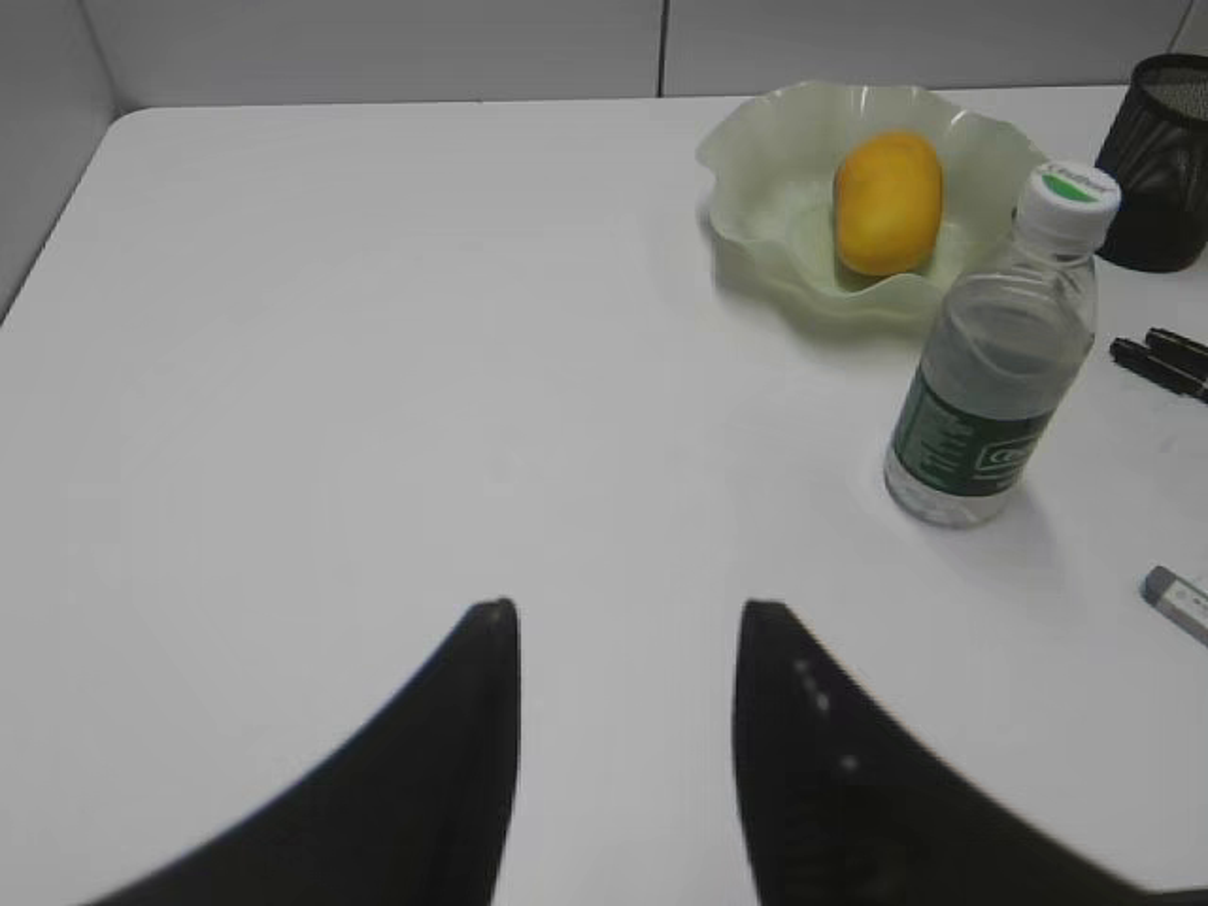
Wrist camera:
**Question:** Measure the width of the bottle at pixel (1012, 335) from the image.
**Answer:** 2 inches

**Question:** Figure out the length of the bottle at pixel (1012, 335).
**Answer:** 7 inches

